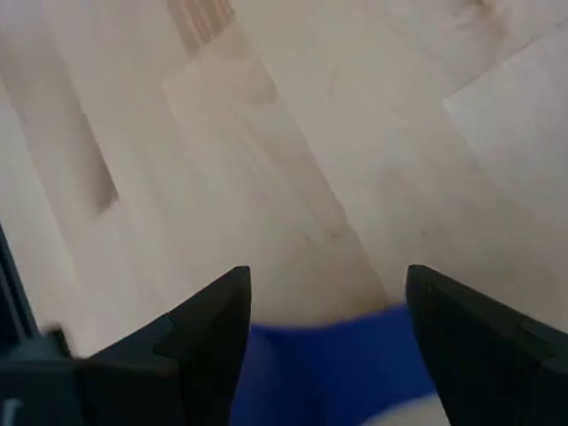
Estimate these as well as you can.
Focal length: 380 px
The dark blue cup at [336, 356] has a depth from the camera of 141 mm.
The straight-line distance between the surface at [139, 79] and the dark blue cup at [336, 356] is 151 mm.
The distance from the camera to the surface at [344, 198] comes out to 141 mm.
